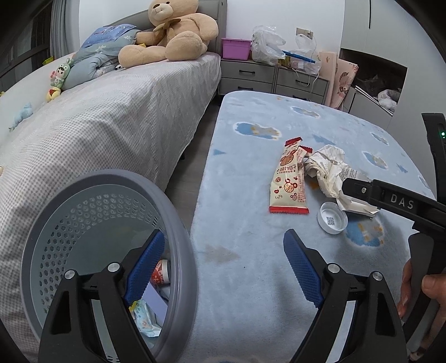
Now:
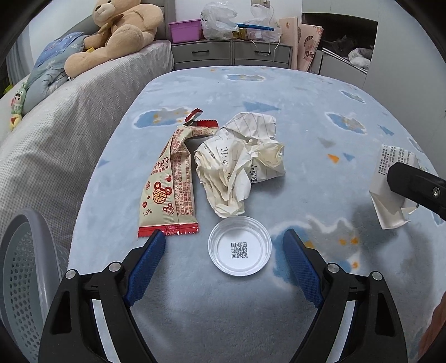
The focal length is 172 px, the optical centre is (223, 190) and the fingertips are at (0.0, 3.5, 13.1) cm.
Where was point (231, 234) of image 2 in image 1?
[326, 212]
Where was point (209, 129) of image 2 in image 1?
[307, 152]
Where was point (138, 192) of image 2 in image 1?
[262, 182]
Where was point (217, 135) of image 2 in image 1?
[316, 156]
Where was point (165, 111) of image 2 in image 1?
[259, 127]
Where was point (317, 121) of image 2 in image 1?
[358, 156]
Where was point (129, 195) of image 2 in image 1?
[256, 182]
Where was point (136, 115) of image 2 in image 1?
[233, 123]
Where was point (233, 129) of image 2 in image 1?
[324, 154]
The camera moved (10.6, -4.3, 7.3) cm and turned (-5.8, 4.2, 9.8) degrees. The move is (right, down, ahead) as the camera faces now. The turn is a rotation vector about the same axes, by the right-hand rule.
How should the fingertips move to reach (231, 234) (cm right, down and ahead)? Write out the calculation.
Match in image 1: (326, 212)
Lens distortion: too large to triangulate
Depth by eye: about 11.6 cm
Right of the camera = (x - centre x) * depth / focal length = (231 - 223) * 11.6 / 172 = 0.5 cm
Down from the camera = (y - centre y) * depth / focal length = (234 - 190) * 11.6 / 172 = 3.0 cm
Offset = (right, down, depth) - fingertips = (0.5, 3.0, 11.6) - (0.0, 3.5, 13.1) = (0.5, -0.5, -1.5) cm
Between the fingers? yes
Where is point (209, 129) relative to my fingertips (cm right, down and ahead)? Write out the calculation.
Match in image 1: (307, 152)
Lens distortion: too large to triangulate
Depth by eye: about 14.4 cm
Right of the camera: about -1.3 cm
Down from the camera: about -5.4 cm
Offset = (right, down, depth) - fingertips = (-1.3, -5.4, 14.4) - (0.0, 3.5, 13.1) = (-1.3, -8.9, 1.3) cm
Between the fingers? no
